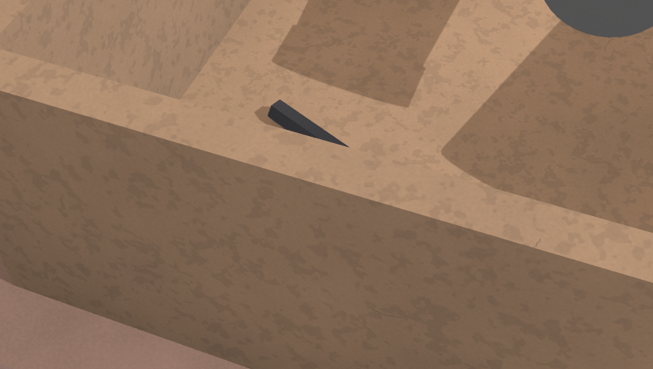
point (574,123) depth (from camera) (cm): 27.5
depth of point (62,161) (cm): 19.1
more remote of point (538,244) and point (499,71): point (499,71)
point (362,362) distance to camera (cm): 20.4
